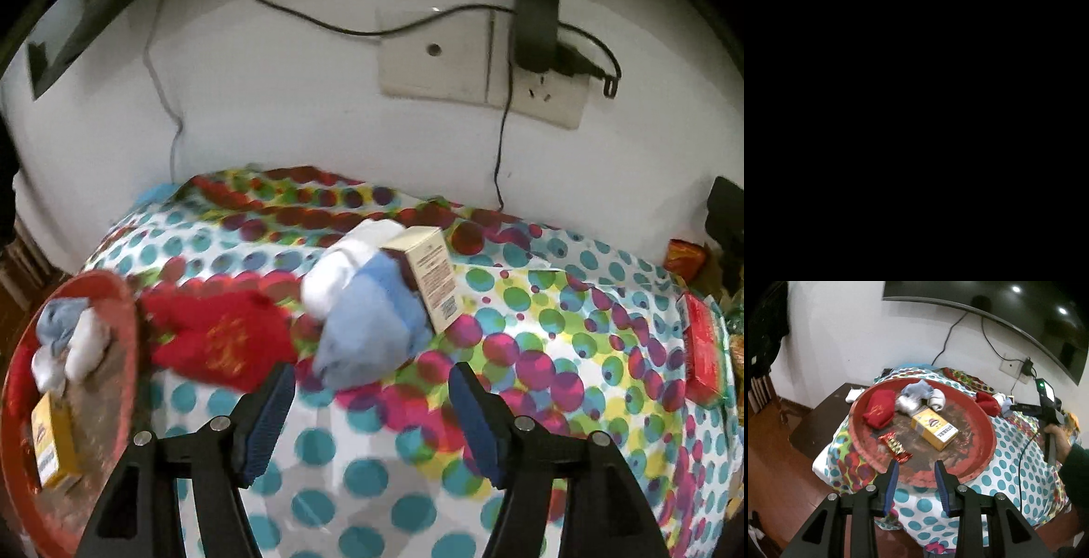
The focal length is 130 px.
Give me the depth of the red snack wrapper at pixel x=894, y=447.
=> 21.8 cm
Give me the depth of the round red tray at pixel x=986, y=422.
=> 29.2 cm
Give me the depth of the red sock at pixel x=880, y=411.
=> 24.3 cm
Give me the depth of the yellow box at pixel x=934, y=427.
=> 24.9 cm
Give me the depth of pixel x=952, y=457.
=> 24.2 cm
